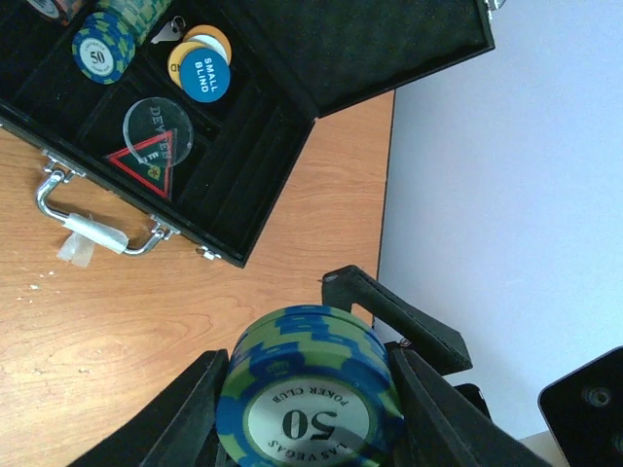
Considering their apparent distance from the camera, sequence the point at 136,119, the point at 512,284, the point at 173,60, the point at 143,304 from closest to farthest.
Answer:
the point at 136,119 → the point at 173,60 → the point at 143,304 → the point at 512,284

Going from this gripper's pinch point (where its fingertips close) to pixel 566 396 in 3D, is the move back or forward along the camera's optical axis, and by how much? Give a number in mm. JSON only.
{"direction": "forward", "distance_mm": 51}

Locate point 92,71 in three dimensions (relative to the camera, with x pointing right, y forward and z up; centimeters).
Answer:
(-16.9, 29.6, 12.9)

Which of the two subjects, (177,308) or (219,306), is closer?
(177,308)

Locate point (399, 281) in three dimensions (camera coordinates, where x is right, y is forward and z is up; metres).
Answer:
(0.176, 0.730, -0.088)

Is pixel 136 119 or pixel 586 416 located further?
pixel 136 119

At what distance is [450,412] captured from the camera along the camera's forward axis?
6.2cm

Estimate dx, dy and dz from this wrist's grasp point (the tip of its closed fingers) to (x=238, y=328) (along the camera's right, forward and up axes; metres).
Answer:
(-0.085, 0.366, -0.078)

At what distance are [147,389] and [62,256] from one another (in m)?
0.16

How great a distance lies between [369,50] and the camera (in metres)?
0.39

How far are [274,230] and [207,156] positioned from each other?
0.474 ft

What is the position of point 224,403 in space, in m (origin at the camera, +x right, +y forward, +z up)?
(-0.017, 0.077, -0.034)

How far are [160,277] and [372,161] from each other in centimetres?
39.3

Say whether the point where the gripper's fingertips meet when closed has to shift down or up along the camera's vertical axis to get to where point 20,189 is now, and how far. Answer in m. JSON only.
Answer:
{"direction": "up", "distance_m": 0.069}

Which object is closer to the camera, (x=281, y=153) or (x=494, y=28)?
(x=281, y=153)

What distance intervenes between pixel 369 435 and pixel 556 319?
604mm

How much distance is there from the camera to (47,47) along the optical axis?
0.917ft

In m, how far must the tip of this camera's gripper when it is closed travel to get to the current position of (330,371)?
0.02

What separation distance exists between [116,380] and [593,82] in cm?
69.9

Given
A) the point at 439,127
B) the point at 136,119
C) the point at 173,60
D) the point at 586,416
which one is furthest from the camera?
the point at 439,127

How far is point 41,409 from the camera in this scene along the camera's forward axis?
31.3cm

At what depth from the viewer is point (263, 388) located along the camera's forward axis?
76 millimetres

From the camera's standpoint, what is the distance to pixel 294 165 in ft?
1.63

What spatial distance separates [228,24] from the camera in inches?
14.29

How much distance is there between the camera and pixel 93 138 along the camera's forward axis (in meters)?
0.30

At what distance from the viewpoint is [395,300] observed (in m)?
0.15

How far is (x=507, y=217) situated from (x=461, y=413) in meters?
0.62
